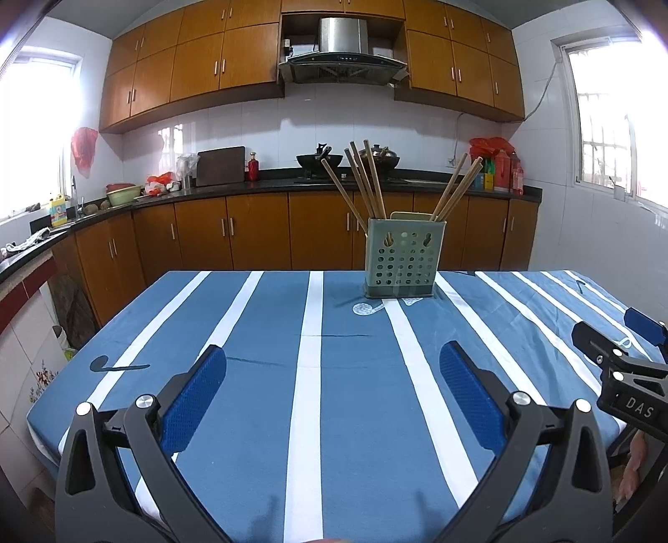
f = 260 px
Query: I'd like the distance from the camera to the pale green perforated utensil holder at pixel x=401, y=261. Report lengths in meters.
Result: 0.43 m
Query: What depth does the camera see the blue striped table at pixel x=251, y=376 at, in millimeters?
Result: 275 mm
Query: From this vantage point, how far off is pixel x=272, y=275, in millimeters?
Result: 552 mm
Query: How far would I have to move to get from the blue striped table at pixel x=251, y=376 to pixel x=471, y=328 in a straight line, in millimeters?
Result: 329 mm
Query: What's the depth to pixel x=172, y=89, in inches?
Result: 49 in
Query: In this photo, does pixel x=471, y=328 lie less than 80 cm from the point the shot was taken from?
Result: yes
